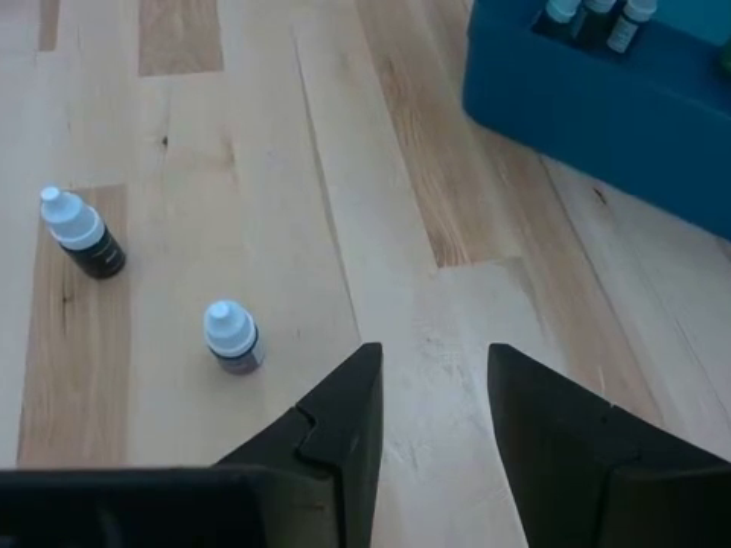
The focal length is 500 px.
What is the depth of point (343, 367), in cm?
9.2
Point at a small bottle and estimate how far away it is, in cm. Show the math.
Position in the image: (76, 227)
Endpoints: (42, 190), (117, 272)
Apparent size = √((117 - 42)² + (272 - 190)²) = 111 px
Physical size ≈ 4.5 cm
Distance from the camera = focal length × physical size / apparent size = 500 × 4.5 / 111 = 20.3 cm
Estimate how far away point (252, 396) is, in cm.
20.0
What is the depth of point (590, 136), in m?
0.251
